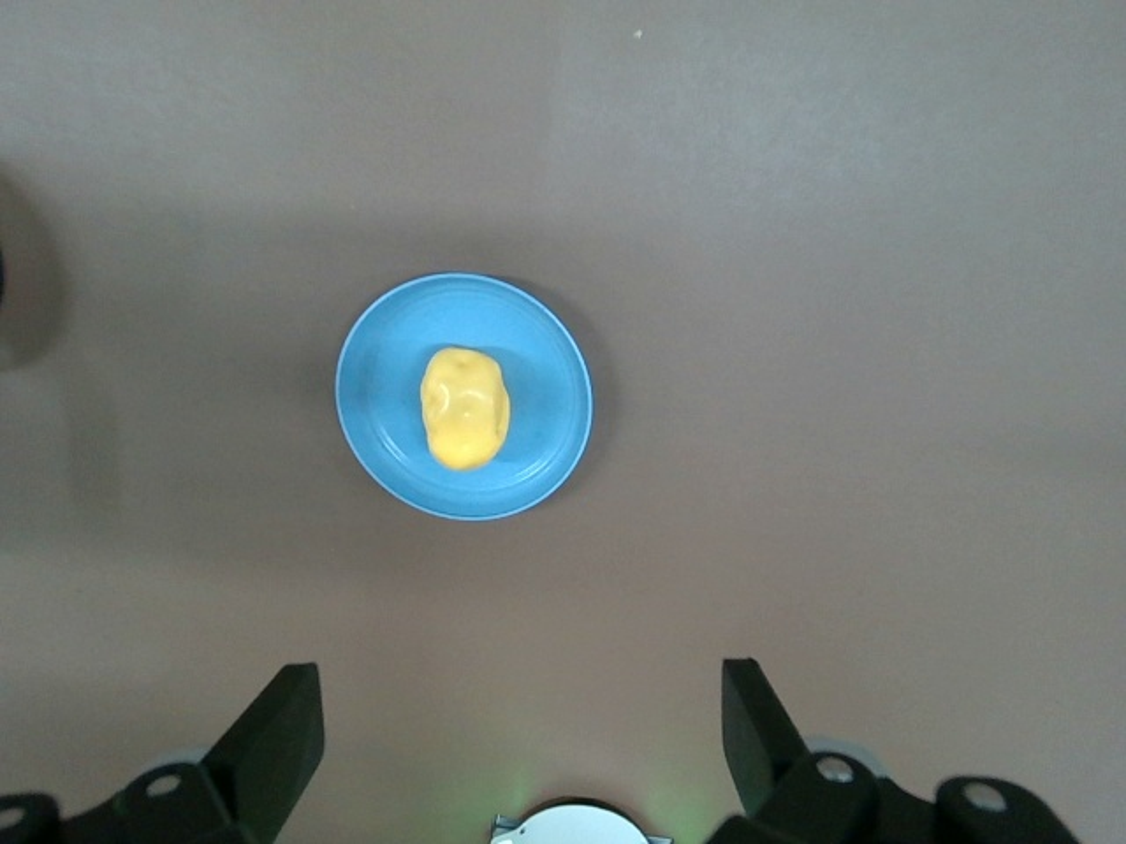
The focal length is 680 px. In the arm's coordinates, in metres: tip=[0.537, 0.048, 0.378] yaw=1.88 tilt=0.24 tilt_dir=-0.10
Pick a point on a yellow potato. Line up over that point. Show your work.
Yellow potato: at (463, 391)
Where the gripper would land: (594, 340)
Gap right in the image ≈ -0.091 m
Gap up in the image ≈ -0.025 m
Image right, in the arm's axes = (cos(yaw), sin(yaw)) = (cos(1.88), sin(1.88)) = (-0.304, 0.953)
Image up, in the arm's axes = (-sin(yaw), cos(yaw)) = (-0.953, -0.304)
Move = gap right · image right + gap up · image up = -0.091 · (-0.304, 0.953) + (-0.025) · (-0.953, -0.304) = (0.051, -0.079) m
New position = tip + move = (0.537, 0.048) + (0.051, -0.079) = (0.588, -0.031) m
Length of the move = √(0.051² + (-0.079)²) = 0.094 m
Lined up to begin with (within 0.02 m)? 0.094 ≥ 0.02, so no
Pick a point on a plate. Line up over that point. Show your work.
Plate: at (451, 308)
Where the gripper would land: (594, 340)
Gap right in the image ≈ -0.107 m
Gap up in the image ≈ 0.026 m
Image right, in the arm's axes = (cos(yaw), sin(yaw)) = (cos(1.88), sin(1.88)) = (-0.304, 0.953)
Image up, in the arm's axes = (-sin(yaw), cos(yaw)) = (-0.953, -0.304)
Move = gap right · image right + gap up · image up = -0.107 · (-0.304, 0.953) + 0.026 · (-0.953, -0.304) = (0.008, -0.110) m
New position = tip + move = (0.537, 0.048) + (0.008, -0.110) = (0.545, -0.062) m
Length of the move = √(0.008² + (-0.110)²) = 0.110 m
Lined up to begin with (within 0.02 m)? 0.110 ≥ 0.02, so no
